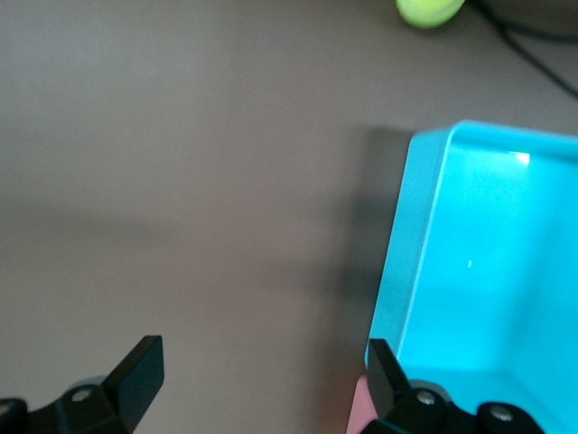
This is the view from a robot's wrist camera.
Question: What's the z-distance of the spot at pixel x=458, y=85 from the camera?
Answer: About 38.5 cm

Question: For my depth test, please say which of the spot at pixel x=545, y=357 and the spot at pixel x=390, y=55 is the farther object.
Answer: The spot at pixel x=545, y=357

Question: Which is farther away in this picture, the spot at pixel x=506, y=136 or the spot at pixel x=129, y=400?
Answer: The spot at pixel x=506, y=136

Question: the camera and the spot at pixel x=538, y=260 more than 80 cm apart? Answer yes or no.
Answer: No

Question: depth of the spot at pixel x=27, y=382
Answer: About 42.9 cm

Question: Between the spot at pixel x=545, y=357 and the spot at pixel x=458, y=85, how far is it?
Answer: About 35.8 cm

